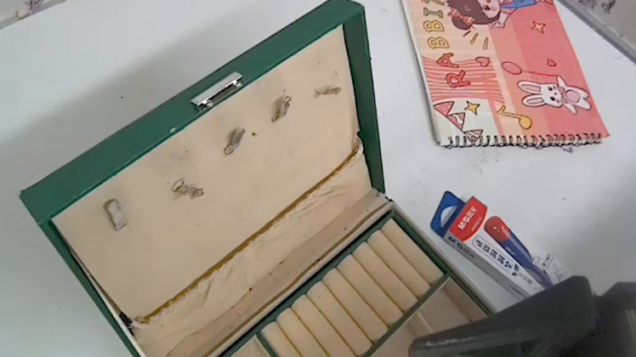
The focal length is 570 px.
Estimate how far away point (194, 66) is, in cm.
60.6
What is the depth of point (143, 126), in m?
0.325
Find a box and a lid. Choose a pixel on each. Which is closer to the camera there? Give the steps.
Box: pixel (266, 283), depth ≈ 44.3 cm
Lid: pixel (175, 191), depth ≈ 34.8 cm
Depths: 34.8 < 44.3
Answer: lid
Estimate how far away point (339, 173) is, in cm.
45.2
